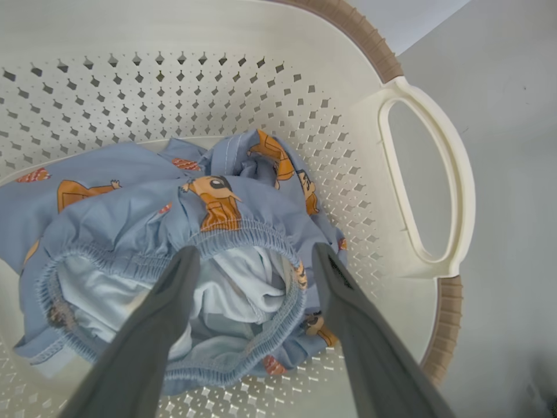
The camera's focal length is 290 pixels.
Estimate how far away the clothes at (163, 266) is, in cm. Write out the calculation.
True size ≈ 19.8 cm
Opposite edges: (19, 299), (337, 227)
Size in the image = √((337 - 19)² + (299 - 227)²) = 326 px
Distance from the camera = focal length · true size / size in the image = 290 · 19.8 / 326 = 17.6 cm
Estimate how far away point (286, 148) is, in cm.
19.3
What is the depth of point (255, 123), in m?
0.198
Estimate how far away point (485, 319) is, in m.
0.356
